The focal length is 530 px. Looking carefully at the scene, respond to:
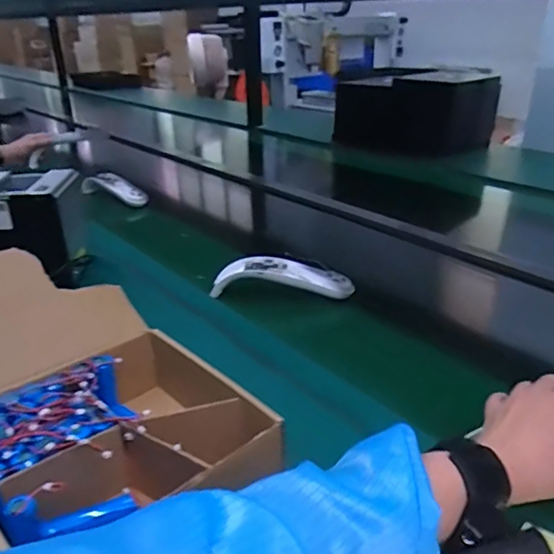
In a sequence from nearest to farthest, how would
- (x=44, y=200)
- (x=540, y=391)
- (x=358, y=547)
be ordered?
(x=358, y=547) < (x=540, y=391) < (x=44, y=200)

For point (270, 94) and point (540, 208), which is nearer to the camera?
point (540, 208)

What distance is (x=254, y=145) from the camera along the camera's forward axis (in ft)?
6.532

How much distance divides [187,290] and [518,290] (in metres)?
1.555

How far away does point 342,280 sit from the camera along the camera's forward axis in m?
0.757

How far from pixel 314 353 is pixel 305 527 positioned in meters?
0.539

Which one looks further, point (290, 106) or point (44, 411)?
point (290, 106)

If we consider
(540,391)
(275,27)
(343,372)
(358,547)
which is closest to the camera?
(358,547)

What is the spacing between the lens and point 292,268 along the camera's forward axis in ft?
2.478

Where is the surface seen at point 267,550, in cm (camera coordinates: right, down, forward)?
(-0.4, 12.5, 24.3)

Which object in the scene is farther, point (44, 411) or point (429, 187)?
point (429, 187)

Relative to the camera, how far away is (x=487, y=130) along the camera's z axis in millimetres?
1616

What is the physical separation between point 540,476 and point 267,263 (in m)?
0.469

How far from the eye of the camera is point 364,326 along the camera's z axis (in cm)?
79.1

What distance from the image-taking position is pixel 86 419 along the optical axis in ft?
1.380

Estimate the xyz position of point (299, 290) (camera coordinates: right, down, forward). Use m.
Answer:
(0.032, 0.019, 0.766)

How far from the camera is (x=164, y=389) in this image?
0.574m

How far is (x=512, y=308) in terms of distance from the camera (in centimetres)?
195.2

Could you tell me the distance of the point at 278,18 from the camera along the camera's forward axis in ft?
7.604

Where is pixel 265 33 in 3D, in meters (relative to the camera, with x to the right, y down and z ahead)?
(-0.052, -1.073, 2.345)

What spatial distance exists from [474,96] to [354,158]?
37.9 cm

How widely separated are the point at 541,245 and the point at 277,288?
4.441 feet

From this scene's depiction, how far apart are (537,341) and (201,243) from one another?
5.000 ft
